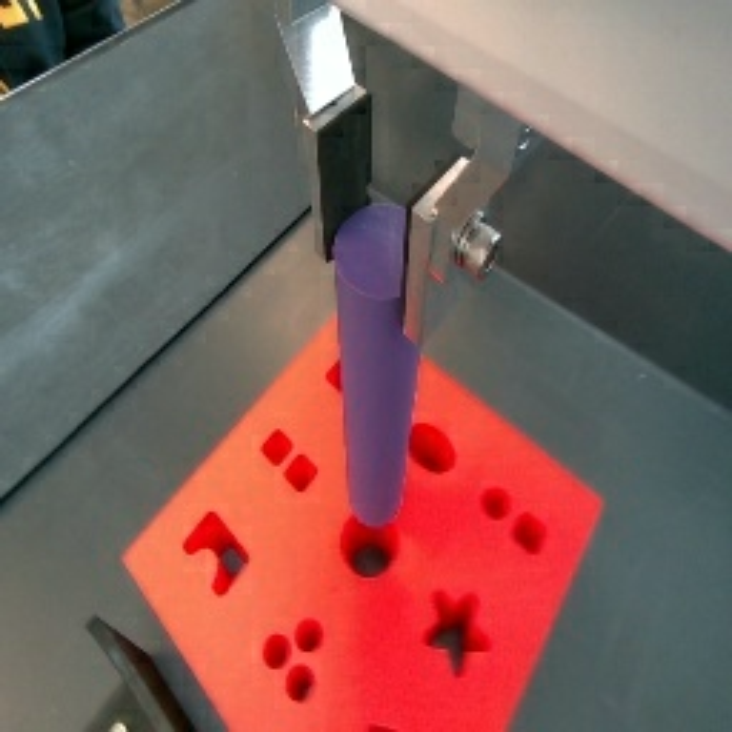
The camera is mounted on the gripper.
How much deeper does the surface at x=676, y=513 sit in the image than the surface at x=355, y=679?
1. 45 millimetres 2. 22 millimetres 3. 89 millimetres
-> 3
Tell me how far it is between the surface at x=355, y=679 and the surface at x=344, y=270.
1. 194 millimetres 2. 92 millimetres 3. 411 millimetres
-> 1
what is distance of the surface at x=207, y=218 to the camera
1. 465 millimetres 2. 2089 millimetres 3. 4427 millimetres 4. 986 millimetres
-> 1
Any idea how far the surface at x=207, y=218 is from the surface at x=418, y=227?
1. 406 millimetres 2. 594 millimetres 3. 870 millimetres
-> 1
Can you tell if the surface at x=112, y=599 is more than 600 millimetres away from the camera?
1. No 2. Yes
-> 1
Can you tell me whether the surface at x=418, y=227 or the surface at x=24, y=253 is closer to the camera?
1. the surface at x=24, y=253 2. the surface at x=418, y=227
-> 2
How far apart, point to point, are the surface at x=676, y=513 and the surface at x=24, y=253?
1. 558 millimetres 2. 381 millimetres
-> 1
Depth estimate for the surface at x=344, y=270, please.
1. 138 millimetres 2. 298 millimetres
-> 1
